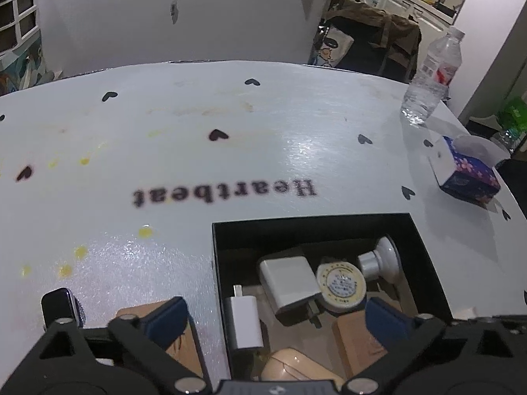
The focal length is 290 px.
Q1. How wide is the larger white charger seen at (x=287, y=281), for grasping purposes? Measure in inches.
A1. 1.9 inches

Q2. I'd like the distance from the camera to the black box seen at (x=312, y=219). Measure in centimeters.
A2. 25.6 centimeters

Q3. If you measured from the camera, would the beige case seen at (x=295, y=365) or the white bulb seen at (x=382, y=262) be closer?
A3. The beige case

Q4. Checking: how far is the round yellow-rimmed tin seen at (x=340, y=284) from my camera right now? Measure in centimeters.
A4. 27.9 centimeters

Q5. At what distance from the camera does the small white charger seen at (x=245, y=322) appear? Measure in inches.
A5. 8.5 inches

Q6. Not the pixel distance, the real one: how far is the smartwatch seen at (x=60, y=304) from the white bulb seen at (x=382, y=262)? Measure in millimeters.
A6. 319 millimeters

